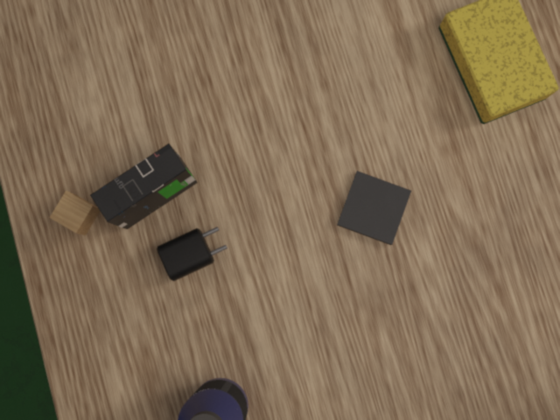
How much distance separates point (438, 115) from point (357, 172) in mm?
102

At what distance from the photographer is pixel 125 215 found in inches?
24.20

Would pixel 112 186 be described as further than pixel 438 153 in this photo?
No

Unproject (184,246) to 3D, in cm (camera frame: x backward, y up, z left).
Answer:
(-64.2, -3.4, 9.0)

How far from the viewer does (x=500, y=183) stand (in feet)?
2.198

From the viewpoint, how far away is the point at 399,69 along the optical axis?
2.246 feet

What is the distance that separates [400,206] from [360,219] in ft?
0.131

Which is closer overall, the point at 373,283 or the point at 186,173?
the point at 186,173

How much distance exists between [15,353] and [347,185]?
42.31 inches

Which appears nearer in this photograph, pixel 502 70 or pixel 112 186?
pixel 112 186

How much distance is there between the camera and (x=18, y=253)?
2.195 ft

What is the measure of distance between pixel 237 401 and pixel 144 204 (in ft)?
0.630

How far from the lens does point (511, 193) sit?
669 mm

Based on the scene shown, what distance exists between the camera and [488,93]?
2.117ft

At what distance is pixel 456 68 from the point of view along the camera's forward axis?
683 millimetres

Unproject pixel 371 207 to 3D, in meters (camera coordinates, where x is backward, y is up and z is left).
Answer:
(-0.660, 0.002, -0.088)

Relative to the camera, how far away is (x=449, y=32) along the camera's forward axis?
663 millimetres
